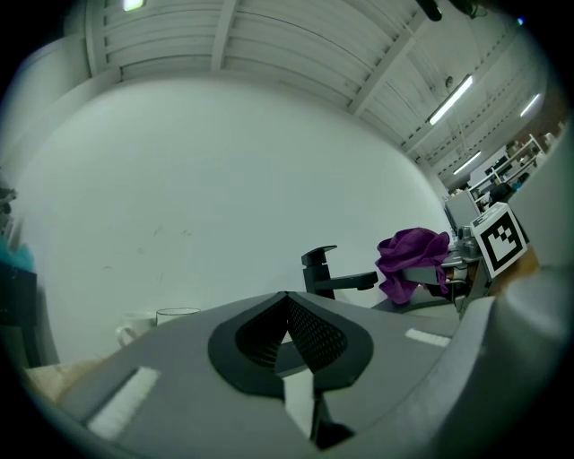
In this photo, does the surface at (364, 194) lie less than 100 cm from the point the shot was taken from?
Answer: yes
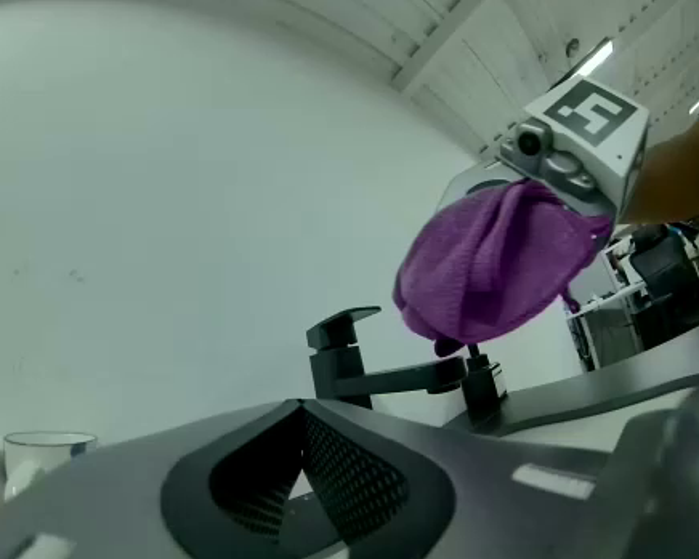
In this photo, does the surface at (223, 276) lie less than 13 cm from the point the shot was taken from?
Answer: no
